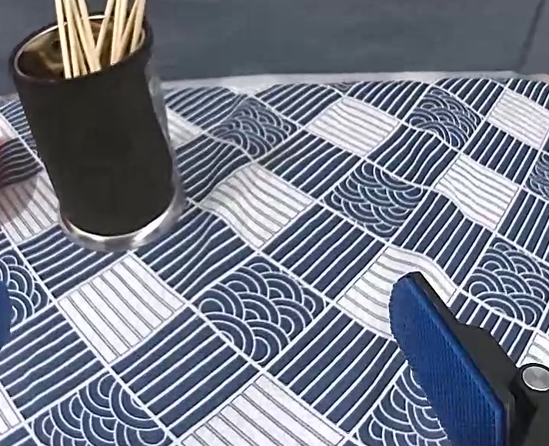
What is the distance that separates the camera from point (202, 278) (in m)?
0.358

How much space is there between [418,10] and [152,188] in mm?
344

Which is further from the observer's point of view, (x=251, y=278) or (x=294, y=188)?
(x=294, y=188)

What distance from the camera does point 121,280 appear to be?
0.355 metres

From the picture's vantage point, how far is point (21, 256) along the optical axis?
360 millimetres

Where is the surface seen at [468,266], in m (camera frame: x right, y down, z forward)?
(0.159, 0.039, 0.365)

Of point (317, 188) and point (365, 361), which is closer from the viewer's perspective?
point (365, 361)

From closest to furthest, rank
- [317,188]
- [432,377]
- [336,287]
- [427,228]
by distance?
[432,377] → [336,287] → [427,228] → [317,188]

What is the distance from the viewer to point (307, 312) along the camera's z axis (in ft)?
1.122

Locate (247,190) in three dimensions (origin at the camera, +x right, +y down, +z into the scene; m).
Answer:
(-0.024, -0.029, 0.418)

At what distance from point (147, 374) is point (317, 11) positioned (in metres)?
0.386

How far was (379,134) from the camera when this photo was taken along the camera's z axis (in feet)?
1.551

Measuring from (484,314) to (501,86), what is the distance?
31.4 centimetres

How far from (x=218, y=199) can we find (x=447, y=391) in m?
0.329

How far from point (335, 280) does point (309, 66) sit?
0.271 m

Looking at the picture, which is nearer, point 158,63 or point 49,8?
point 49,8

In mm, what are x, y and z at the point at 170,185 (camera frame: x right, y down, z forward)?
(-84, -30, 377)

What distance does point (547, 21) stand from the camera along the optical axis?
471mm

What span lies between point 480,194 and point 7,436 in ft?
1.420

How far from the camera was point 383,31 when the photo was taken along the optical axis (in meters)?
0.486

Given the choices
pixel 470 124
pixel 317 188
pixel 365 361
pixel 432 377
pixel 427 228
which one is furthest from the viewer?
pixel 470 124

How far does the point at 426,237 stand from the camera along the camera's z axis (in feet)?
1.257

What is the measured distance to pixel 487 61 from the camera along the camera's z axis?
0.517 m
